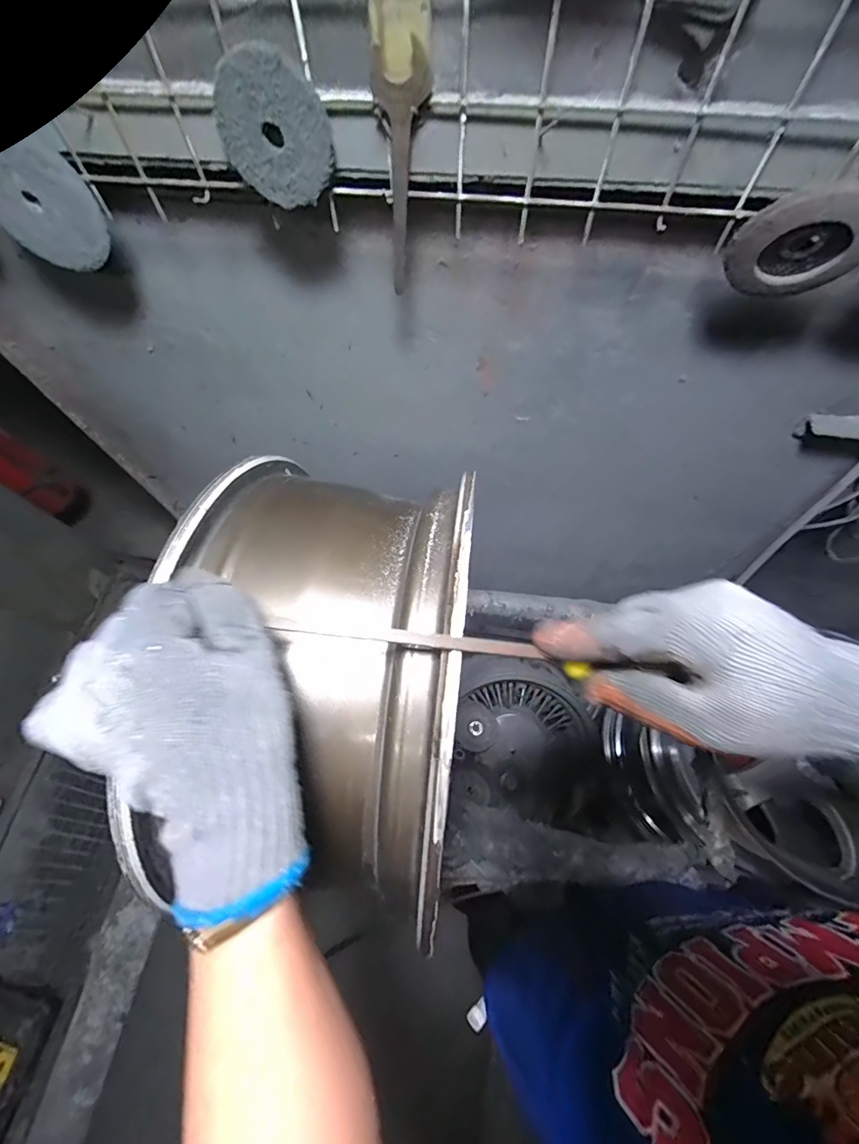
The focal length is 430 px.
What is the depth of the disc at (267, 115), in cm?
32.9
